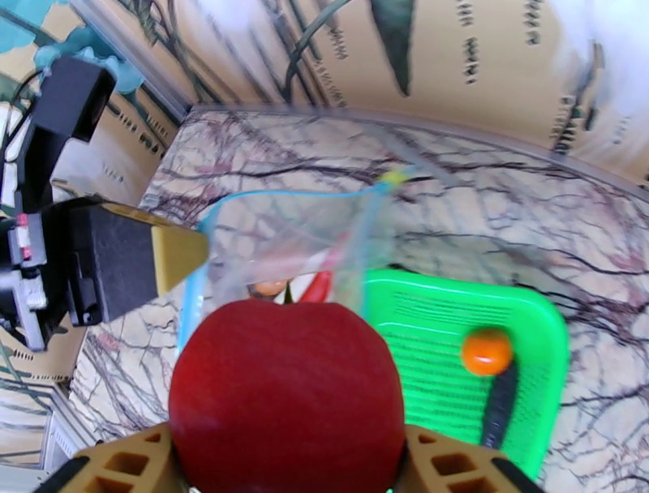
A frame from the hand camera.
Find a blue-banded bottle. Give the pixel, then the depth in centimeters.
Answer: no blue-banded bottle in this image
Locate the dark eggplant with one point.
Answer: x=500, y=405
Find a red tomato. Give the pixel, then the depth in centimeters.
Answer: x=285, y=397, 6.9 cm
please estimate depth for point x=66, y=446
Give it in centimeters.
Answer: about 50.6 cm
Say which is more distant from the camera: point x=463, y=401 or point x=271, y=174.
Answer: point x=271, y=174
